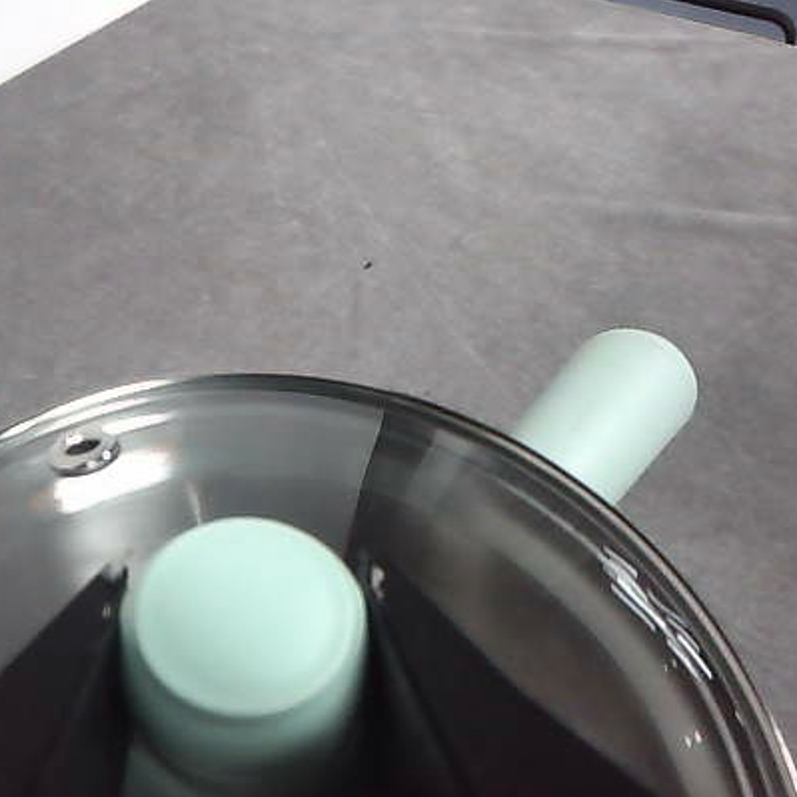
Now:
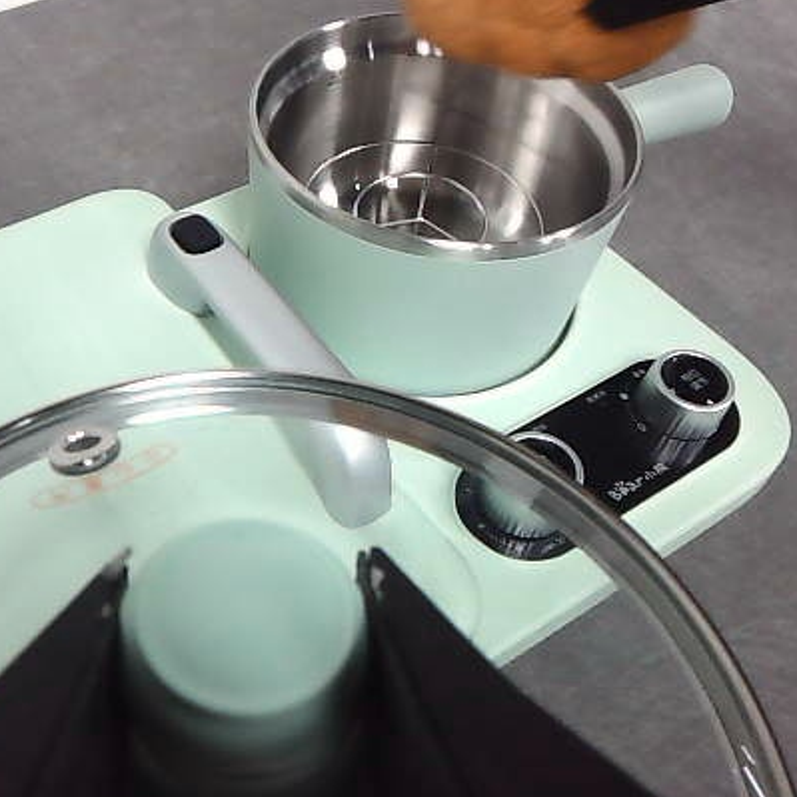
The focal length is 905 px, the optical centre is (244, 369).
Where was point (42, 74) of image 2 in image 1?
out of view
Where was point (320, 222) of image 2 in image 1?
out of view
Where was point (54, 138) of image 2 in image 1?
out of view
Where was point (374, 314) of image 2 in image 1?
out of view
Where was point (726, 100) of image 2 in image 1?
[690, 391]
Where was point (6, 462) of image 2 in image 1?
moved
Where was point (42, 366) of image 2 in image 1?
out of view
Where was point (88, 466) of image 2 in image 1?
moved
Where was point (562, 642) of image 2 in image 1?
out of view
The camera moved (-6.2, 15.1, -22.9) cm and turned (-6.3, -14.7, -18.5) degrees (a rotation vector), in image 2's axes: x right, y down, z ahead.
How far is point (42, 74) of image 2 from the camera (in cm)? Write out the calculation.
Match in image 1: out of view, so can't triangulate
Depth by eye: about 62.4 cm
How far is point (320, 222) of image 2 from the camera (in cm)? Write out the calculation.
Match in image 1: out of view, so can't triangulate
Depth by eye: about 33.6 cm
